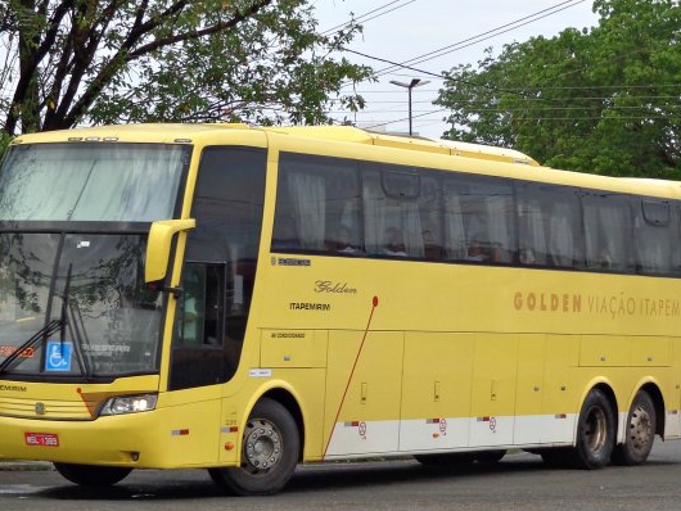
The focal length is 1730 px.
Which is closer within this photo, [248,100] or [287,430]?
[287,430]

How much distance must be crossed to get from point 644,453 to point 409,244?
670cm

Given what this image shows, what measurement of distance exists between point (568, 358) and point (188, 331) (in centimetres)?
742

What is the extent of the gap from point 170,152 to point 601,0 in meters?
48.1

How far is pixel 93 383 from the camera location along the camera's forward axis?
15.7 meters

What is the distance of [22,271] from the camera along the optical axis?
1636cm

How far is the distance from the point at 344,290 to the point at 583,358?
539cm

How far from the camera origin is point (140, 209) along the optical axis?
1627 cm

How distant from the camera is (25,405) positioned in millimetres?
15981

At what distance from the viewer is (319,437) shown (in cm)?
1786

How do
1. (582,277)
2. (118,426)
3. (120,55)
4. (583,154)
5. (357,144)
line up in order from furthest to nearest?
(583,154) > (120,55) > (582,277) > (357,144) > (118,426)

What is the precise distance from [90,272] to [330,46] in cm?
1378

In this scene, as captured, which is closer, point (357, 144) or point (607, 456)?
point (357, 144)

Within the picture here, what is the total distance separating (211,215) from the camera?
1651cm

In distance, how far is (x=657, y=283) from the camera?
23.9 m

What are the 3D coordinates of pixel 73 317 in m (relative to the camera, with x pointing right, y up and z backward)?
(-2.46, -0.57, -15.95)

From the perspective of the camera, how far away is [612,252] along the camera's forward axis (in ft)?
75.3

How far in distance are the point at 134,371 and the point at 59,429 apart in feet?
2.81

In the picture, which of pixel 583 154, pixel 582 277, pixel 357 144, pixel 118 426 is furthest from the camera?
pixel 583 154

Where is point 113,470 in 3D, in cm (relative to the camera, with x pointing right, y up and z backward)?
(-236, -224, -1801)

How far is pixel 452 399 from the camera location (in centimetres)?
1994

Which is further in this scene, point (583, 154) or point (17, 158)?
point (583, 154)

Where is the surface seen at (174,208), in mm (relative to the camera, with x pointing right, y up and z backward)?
(-1554, 438, -16194)
